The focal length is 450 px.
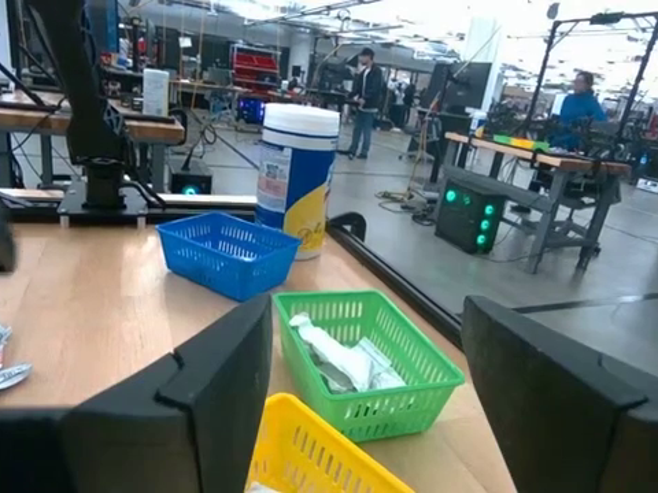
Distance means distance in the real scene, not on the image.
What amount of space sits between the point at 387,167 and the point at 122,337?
4218 mm

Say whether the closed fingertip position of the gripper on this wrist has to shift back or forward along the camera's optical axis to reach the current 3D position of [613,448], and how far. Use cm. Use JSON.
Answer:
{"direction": "back", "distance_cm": 5.2}

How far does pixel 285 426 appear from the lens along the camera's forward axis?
0.28 metres

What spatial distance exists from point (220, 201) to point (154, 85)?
2.264 feet

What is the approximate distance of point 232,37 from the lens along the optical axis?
389.2 cm

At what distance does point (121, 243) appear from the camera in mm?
629

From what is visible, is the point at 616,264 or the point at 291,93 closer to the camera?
the point at 616,264

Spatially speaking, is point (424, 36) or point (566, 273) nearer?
point (566, 273)

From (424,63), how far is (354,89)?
0.71m

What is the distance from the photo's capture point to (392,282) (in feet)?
2.10

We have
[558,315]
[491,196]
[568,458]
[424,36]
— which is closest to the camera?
[568,458]

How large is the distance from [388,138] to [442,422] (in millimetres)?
4601

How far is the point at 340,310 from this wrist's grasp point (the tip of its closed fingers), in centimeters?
33.8

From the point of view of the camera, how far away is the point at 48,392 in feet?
1.12

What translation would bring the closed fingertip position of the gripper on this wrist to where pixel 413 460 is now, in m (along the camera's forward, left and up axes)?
(0.235, -0.057, -0.147)

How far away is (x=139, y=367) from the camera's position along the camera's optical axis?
38.8 cm

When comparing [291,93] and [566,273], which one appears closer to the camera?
[566,273]

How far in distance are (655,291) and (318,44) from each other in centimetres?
334.3

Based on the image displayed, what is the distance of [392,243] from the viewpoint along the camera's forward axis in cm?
302.1

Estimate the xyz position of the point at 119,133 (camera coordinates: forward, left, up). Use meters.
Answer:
(0.654, 0.311, 0.168)

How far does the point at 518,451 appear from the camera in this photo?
0.261 ft

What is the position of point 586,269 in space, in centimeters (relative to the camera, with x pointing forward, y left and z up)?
(310.7, -178.4, -15.8)

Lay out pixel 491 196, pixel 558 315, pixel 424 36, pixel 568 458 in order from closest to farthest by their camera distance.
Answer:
pixel 568 458 → pixel 558 315 → pixel 491 196 → pixel 424 36

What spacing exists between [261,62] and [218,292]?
385.5 cm

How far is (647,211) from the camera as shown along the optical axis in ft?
14.42

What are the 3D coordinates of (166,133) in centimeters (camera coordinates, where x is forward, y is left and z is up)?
(121.5, 44.7, 31.1)

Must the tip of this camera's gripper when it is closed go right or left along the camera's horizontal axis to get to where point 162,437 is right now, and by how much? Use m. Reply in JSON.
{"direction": "left", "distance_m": 0.029}
